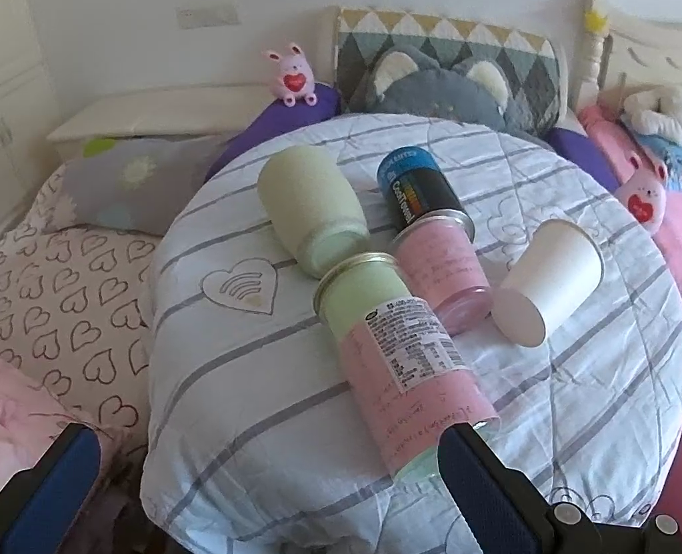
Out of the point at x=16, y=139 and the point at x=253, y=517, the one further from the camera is the point at x=16, y=139.
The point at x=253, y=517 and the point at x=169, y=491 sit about 7.7 centimetres from each other.
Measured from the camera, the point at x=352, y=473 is 22.5 centimetres away.
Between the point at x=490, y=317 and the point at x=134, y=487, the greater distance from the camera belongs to the point at x=134, y=487.
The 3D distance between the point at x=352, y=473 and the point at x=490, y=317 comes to 16.5 centimetres.
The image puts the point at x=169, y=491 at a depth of 28.5 centimetres.
